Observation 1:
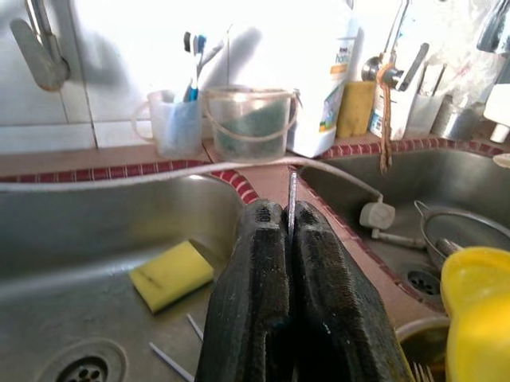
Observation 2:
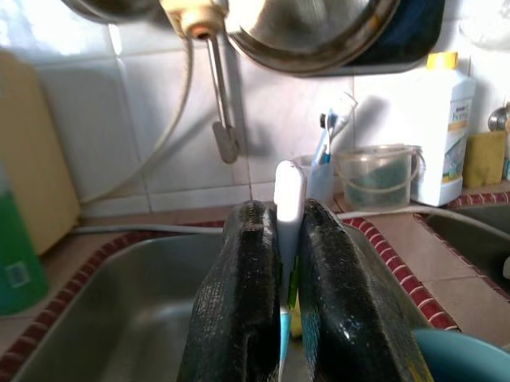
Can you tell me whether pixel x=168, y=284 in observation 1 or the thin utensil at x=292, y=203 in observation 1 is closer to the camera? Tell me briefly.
The thin utensil at x=292, y=203 in observation 1 is in front.
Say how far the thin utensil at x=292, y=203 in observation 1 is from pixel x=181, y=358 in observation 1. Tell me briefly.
Roughly 13.6 in.
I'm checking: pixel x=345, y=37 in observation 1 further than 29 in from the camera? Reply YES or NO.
NO
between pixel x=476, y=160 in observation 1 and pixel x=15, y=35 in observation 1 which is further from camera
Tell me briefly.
Looks like pixel x=476, y=160 in observation 1.
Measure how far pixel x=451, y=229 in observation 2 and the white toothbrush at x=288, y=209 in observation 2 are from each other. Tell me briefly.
Around 21.2 in.
